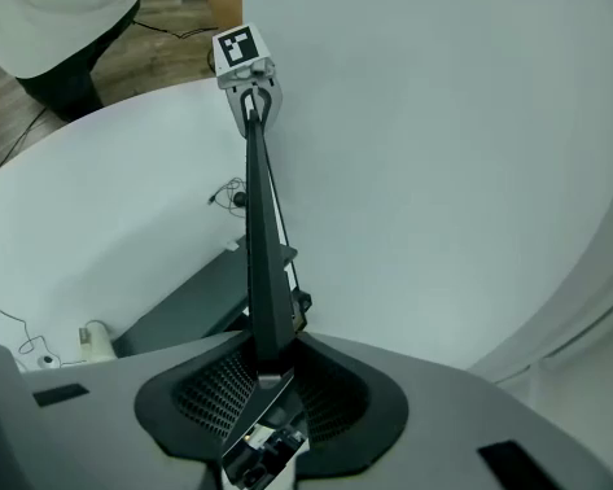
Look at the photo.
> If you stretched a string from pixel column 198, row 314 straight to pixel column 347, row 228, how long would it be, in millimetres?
Somewhere around 611 mm.
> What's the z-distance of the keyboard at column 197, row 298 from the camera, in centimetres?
Roughly 54.4 cm.
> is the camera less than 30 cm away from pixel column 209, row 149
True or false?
false
